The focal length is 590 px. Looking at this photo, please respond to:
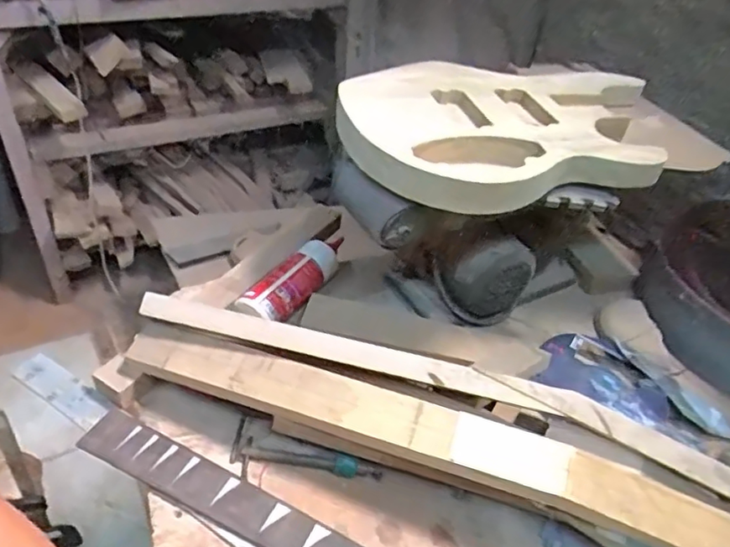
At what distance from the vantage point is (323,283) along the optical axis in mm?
893

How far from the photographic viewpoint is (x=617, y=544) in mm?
585

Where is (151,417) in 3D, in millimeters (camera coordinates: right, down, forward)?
(-257, 173, 703)

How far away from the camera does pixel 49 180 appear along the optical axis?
151.4 centimetres

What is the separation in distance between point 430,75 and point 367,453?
0.506 metres

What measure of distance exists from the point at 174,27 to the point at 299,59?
0.331m

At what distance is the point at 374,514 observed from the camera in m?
0.649

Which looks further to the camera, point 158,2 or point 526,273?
point 158,2

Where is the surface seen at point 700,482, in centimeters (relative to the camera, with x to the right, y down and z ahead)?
(34.8, 21.7, 60.7)

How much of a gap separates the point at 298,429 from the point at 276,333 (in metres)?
0.113

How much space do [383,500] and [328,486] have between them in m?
0.065

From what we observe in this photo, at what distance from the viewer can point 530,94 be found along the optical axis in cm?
79.2

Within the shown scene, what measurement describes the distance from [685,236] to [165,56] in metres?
1.215

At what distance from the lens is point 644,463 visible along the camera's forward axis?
62.1cm

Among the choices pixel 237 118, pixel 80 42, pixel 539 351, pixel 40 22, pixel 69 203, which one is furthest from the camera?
pixel 237 118

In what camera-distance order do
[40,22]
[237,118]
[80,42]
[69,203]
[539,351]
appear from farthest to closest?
[237,118] > [69,203] > [80,42] > [40,22] > [539,351]

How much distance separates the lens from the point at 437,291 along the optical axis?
0.899m

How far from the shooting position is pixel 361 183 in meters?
0.693

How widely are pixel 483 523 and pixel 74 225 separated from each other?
133.1 centimetres

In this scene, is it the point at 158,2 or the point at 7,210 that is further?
the point at 7,210

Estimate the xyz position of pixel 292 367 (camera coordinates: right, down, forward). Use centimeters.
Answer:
(-8.4, 10.9, 67.7)

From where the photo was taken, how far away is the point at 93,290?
1813 millimetres

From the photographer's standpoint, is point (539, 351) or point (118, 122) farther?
point (118, 122)
